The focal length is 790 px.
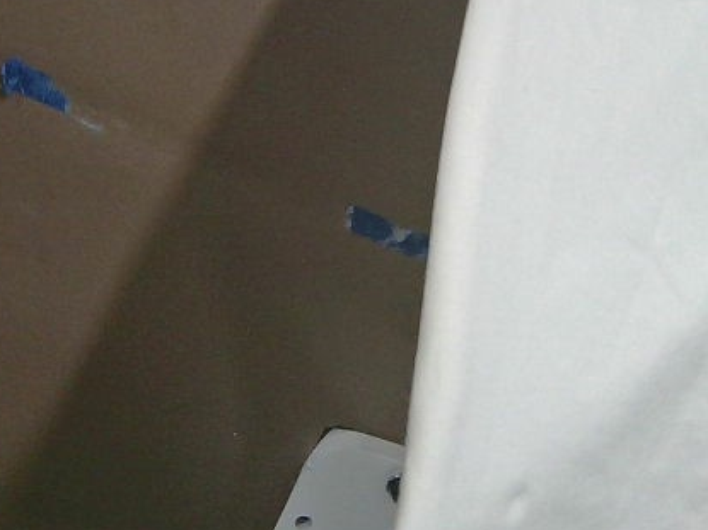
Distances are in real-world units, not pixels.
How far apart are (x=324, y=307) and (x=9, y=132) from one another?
0.131 metres

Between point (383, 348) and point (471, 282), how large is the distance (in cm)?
10.2

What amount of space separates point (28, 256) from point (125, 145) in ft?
0.181

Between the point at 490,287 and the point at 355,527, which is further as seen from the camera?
the point at 355,527

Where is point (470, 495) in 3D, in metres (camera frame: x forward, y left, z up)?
(0.212, -0.030, -0.060)

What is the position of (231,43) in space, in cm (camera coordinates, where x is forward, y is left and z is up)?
(27.0, 4.3, 7.7)

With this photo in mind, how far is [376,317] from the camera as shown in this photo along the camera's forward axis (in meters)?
0.312

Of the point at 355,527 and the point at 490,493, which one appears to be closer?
the point at 490,493

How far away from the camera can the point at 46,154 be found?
0.275m

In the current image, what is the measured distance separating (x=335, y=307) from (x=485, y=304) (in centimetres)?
9.6

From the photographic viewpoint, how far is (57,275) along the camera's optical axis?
290mm

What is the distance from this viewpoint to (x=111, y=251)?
29.0cm

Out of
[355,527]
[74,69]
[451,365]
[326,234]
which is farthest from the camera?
[355,527]

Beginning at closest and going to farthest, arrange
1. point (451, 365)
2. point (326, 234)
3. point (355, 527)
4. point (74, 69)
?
point (451, 365) < point (74, 69) < point (326, 234) < point (355, 527)

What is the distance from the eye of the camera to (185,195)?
286 millimetres

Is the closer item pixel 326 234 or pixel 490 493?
pixel 490 493

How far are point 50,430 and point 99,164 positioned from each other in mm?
109

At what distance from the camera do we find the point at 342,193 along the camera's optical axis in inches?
11.54

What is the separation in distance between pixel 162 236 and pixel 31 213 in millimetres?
47

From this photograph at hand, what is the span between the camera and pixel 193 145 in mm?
281

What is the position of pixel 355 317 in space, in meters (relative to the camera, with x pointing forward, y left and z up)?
(0.311, -0.001, -0.020)

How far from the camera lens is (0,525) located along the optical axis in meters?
0.323

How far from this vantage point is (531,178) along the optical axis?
0.234 metres
